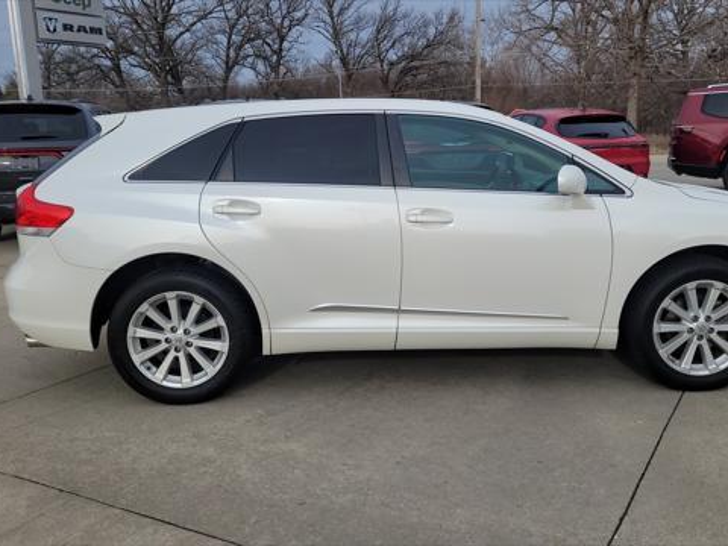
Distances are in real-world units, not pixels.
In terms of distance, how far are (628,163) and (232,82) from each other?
36754 mm

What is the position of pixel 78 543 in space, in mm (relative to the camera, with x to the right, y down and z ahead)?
(-1081, 1025, 2870)

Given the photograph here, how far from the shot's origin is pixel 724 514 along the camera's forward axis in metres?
2.89

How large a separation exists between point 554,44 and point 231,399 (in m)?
32.8

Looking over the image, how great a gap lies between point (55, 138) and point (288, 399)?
5746 millimetres

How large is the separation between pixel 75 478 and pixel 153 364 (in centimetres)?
89

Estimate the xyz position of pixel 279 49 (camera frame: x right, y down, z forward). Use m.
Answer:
(-5.07, -13.51, 45.31)

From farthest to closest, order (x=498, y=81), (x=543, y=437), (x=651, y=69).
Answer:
(x=498, y=81) > (x=651, y=69) > (x=543, y=437)

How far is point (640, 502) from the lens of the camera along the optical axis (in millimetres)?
3000

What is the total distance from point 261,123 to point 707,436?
2.83 m

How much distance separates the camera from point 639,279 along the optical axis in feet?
13.2

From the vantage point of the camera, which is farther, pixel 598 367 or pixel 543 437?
pixel 598 367

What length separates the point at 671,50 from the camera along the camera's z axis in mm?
31475

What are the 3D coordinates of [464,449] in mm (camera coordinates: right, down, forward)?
(478, 836, 3516)

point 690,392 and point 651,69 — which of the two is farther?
point 651,69

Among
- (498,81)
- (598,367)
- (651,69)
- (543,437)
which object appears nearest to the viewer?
(543,437)

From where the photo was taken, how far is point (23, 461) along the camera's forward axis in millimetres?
3557

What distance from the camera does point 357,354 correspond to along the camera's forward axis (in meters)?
4.96

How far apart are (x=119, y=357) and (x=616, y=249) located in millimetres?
2730

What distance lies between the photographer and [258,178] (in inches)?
161

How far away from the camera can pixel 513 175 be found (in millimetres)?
4128

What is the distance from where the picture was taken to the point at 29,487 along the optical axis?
130 inches

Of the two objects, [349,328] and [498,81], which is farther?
[498,81]
